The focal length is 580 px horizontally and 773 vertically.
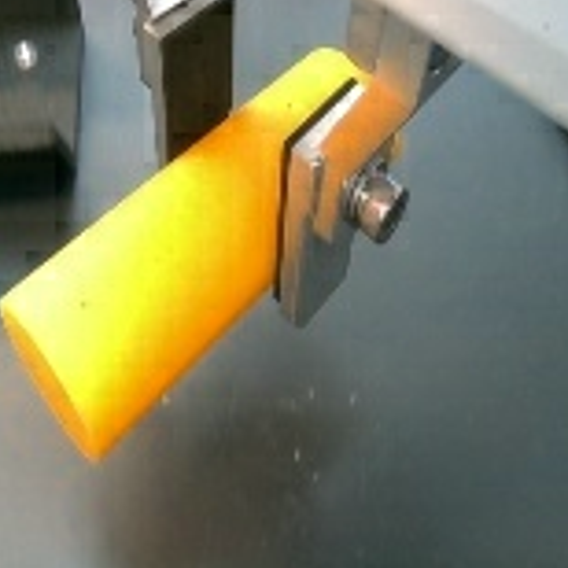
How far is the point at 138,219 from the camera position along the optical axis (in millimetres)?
131

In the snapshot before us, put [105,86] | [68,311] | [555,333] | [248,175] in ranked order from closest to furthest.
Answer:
[68,311], [248,175], [555,333], [105,86]

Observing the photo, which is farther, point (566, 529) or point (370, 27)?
point (566, 529)

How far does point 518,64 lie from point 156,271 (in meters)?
0.080

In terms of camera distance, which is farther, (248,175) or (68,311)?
(248,175)

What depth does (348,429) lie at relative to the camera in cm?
18.1

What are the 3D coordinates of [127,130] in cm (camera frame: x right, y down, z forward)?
(-6.7, -4.9, 24.4)

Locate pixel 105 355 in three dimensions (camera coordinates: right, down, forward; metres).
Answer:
(-0.037, 0.011, 0.116)

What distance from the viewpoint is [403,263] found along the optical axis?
21.7cm

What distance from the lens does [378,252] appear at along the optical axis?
0.717 feet

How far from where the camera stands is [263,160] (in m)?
0.145

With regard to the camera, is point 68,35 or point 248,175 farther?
point 68,35

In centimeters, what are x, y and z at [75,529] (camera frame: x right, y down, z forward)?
(-6.0, 5.3, 15.7)

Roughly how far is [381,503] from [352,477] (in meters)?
0.010

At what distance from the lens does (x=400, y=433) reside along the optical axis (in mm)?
182

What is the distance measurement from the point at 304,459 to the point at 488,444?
0.188 feet

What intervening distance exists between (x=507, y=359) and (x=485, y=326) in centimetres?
1.1

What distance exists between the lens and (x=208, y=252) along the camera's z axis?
0.132 meters

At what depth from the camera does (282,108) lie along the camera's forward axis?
0.515ft

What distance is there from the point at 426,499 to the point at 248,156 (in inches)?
3.59

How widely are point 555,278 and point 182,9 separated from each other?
0.151 meters

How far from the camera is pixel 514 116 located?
26.3cm

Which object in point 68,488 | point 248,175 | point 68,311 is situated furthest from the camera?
point 68,488
